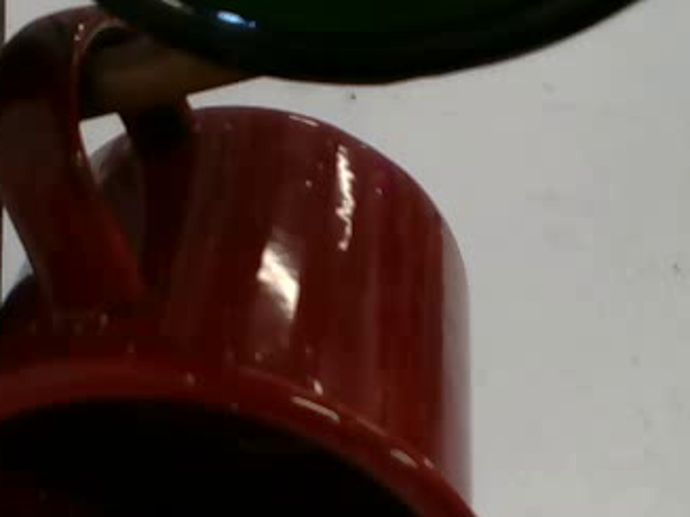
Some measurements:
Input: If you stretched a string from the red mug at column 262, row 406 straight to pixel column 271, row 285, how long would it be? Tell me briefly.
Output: 2.4 centimeters
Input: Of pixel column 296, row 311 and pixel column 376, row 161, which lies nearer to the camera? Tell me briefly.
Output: Pixel column 296, row 311, it seems.
